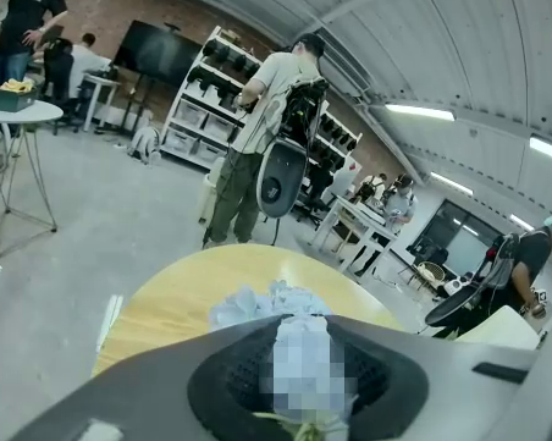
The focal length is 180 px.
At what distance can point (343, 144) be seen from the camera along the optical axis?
3.17 m

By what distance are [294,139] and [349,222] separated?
1.35m

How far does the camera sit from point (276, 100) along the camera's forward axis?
964 mm

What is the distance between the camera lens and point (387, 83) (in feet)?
7.78

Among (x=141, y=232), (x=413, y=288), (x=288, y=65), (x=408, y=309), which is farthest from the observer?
(x=413, y=288)

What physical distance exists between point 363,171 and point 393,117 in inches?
56.32

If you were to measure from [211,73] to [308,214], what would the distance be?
2.75m

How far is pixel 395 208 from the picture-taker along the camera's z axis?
2066 mm

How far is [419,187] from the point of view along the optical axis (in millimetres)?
4634

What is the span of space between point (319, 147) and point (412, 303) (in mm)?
3144

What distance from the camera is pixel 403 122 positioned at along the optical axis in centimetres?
311.9

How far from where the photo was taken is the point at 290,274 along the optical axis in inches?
14.74

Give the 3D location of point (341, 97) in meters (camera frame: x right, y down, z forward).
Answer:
(1.254, -2.498, 3.166)

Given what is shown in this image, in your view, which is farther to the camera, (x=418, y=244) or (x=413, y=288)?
(x=418, y=244)

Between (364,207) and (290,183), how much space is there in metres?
1.36

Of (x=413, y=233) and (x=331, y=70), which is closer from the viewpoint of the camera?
(x=331, y=70)

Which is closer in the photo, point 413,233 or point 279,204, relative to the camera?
point 279,204

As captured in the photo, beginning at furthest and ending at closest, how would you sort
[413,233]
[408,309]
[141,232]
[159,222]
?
[413,233]
[408,309]
[159,222]
[141,232]

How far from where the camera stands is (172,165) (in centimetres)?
242.6

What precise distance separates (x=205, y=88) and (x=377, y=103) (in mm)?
3021

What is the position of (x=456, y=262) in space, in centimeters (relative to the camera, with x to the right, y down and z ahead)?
(484.6, 113.3, 359.1)

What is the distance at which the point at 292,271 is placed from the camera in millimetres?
386

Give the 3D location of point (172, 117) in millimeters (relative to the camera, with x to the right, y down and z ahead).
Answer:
(-1432, -1391, 2215)
